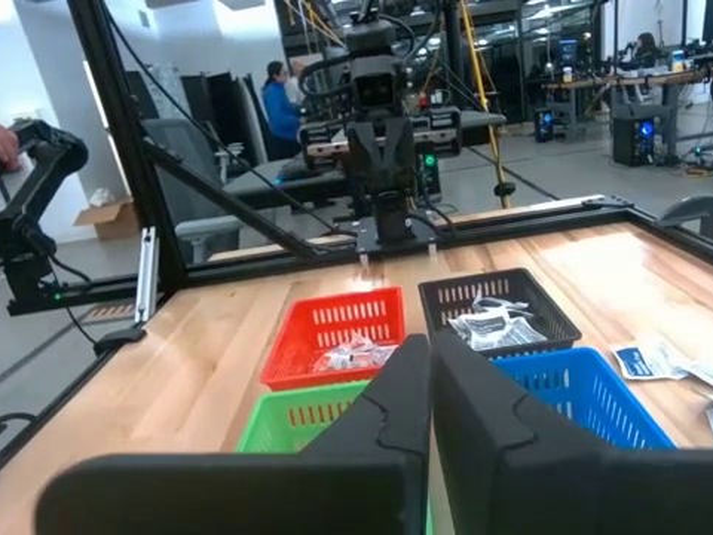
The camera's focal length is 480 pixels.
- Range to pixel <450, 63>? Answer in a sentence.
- It's about 145.3 cm away.
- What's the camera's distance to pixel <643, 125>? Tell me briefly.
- About 421.4 cm.
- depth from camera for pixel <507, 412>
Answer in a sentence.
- It's roughly 6.7 cm from the lens.
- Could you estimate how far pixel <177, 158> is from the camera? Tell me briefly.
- Roughly 70.9 cm from the viewpoint.
